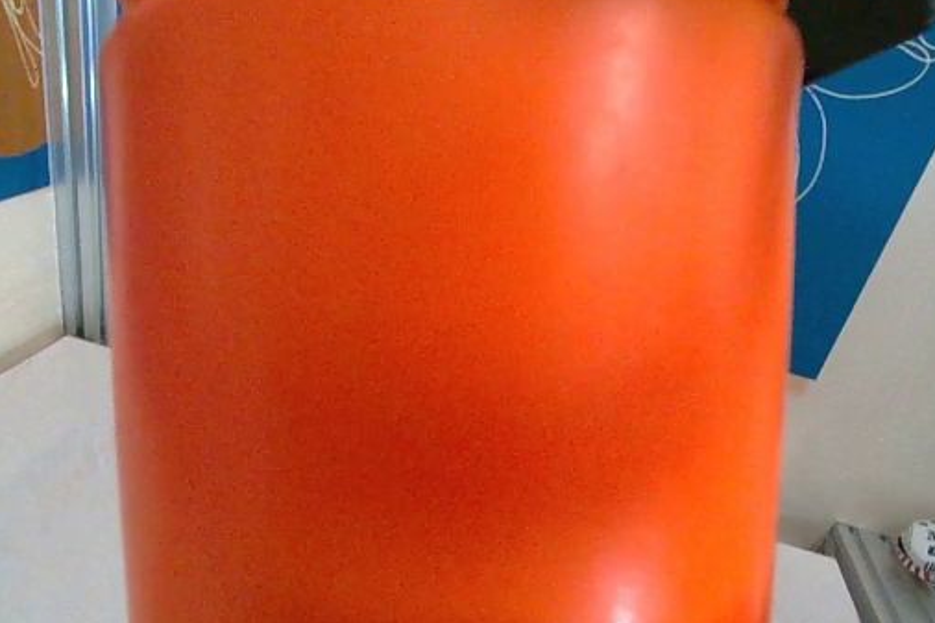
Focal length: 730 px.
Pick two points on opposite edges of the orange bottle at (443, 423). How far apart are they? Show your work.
Real span: about 5.0 cm
Endpoints: (119, 423), (780, 423)
Apparent span = 780 - 119 = 661 px
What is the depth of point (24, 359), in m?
0.637
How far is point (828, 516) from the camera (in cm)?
64.9
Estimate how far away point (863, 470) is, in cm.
62.2
